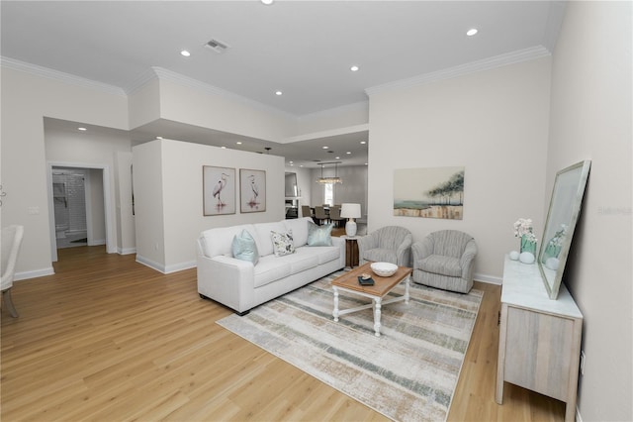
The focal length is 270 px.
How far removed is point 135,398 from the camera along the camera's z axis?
189 centimetres

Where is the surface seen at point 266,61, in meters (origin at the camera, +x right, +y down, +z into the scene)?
(-0.77, -2.30, 4.16)

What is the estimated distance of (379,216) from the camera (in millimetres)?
5160

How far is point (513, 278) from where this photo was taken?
226 cm

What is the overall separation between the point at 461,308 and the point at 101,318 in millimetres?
4207

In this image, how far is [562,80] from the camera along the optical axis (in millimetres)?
2922

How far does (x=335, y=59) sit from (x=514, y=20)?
2222mm

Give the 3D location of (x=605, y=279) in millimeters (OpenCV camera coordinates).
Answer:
(1534, 365, 1431)

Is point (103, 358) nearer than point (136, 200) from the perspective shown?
Yes

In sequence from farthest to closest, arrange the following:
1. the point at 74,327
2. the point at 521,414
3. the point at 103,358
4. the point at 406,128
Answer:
the point at 406,128
the point at 74,327
the point at 103,358
the point at 521,414

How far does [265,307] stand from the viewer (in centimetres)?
331

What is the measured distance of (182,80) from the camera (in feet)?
15.4

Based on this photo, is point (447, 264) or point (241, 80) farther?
point (241, 80)

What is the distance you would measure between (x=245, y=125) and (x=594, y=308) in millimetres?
5857

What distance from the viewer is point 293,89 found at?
5266 mm

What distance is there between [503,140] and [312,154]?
5.32 meters

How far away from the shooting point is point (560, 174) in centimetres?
261

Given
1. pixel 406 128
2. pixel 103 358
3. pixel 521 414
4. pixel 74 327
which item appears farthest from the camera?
pixel 406 128

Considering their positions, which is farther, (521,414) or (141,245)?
(141,245)

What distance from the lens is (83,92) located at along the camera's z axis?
15.9 ft

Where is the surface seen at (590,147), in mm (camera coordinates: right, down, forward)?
(1864, -433, 1832)

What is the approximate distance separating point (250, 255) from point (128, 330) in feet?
4.73

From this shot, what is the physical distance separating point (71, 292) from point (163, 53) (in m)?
3.64
